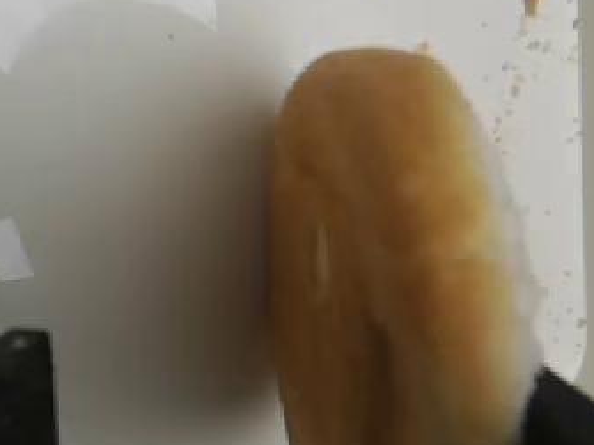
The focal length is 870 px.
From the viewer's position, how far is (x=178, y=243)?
16.7cm

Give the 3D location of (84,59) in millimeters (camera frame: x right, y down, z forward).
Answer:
(-36, -28, 146)

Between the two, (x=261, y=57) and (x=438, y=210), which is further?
(x=261, y=57)

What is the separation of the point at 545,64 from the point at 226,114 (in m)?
0.087

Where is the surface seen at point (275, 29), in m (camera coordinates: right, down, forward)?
(-0.004, -0.037, 0.165)

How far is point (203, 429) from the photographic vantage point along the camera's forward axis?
18.4cm

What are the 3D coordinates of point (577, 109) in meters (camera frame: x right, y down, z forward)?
(0.070, -0.028, 0.221)

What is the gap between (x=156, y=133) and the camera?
158 millimetres

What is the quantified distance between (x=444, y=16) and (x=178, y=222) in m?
0.074

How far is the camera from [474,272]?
0.098 metres

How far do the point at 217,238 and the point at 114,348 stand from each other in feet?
0.095

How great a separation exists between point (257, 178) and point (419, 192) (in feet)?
0.244

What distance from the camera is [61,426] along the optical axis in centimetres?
16.5

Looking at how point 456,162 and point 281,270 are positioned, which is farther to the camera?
point 281,270

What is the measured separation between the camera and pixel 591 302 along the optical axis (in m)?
0.245

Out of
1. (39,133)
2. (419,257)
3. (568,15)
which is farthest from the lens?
(568,15)

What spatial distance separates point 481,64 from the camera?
198mm

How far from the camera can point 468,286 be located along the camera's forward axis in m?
0.097

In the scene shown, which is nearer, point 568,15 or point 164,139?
point 164,139

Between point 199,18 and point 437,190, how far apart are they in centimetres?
7.2

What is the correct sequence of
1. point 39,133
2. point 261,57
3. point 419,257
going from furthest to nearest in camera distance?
1. point 261,57
2. point 39,133
3. point 419,257

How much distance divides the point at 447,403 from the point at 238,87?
0.285 feet

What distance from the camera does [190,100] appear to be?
16.0cm
